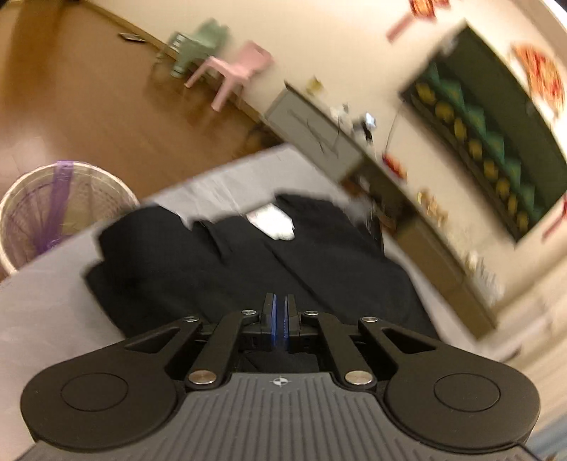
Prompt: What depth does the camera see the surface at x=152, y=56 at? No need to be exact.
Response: About 164 cm from the camera.

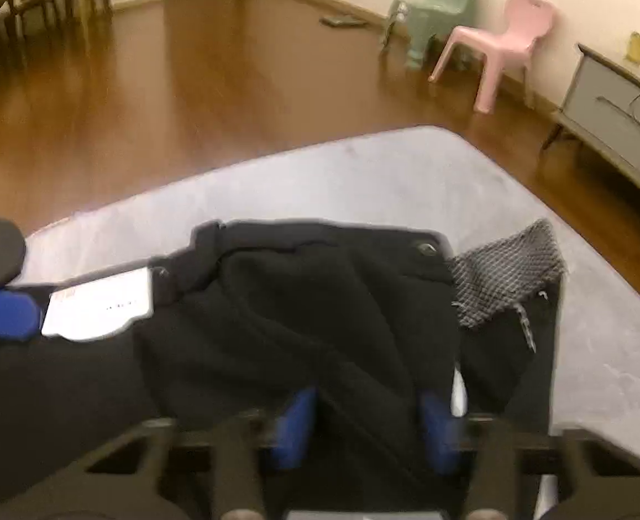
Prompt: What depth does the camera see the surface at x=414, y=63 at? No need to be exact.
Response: About 176 cm from the camera.

